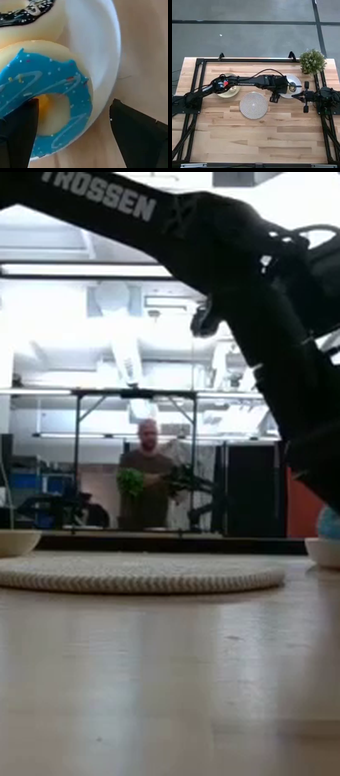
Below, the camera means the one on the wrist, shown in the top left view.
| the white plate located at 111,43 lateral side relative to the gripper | right |
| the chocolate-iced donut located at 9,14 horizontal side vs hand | left |
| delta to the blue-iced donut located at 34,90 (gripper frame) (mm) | 25 to the left; 20 up; 15 back |
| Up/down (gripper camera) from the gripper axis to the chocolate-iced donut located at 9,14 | up |
